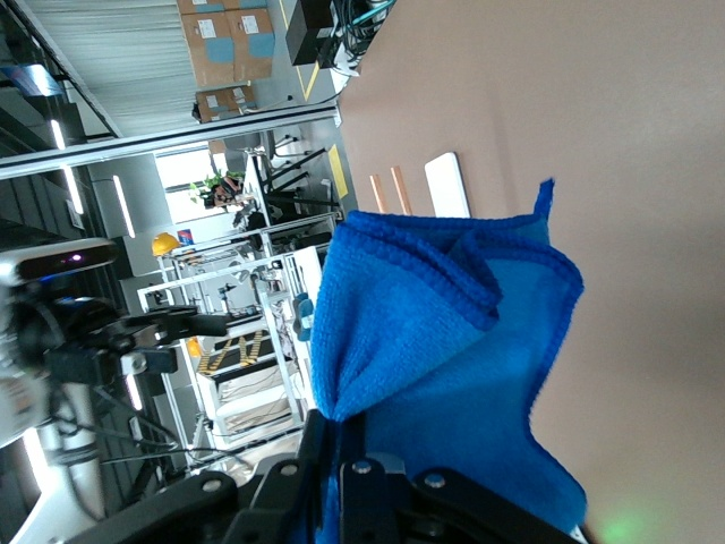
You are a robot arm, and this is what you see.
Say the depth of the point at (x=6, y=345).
43.7 cm
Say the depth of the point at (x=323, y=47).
111.1 cm
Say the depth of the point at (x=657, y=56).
40.7 cm
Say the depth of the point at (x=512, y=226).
16.4 cm
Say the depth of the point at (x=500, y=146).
66.1 cm
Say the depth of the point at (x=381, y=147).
110.3 cm
